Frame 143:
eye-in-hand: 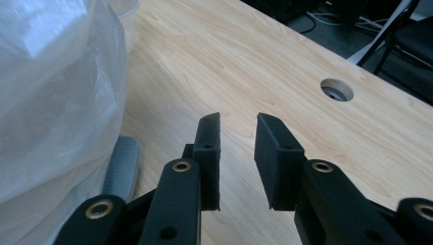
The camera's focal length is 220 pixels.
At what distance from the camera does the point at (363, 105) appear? ~12.5 inches.
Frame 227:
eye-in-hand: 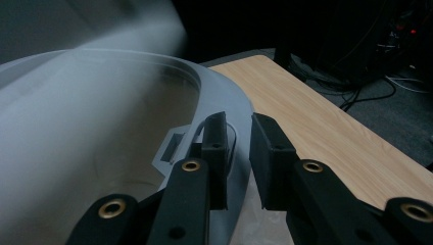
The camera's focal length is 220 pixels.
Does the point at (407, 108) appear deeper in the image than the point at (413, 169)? Yes.
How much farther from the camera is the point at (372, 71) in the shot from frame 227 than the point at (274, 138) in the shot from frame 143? 62.0 inches.
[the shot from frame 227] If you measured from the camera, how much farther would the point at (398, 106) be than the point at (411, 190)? ~44.6 inches.
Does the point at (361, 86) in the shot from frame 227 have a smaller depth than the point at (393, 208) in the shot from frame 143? No.
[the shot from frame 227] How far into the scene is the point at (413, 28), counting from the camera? ~59.0 inches.
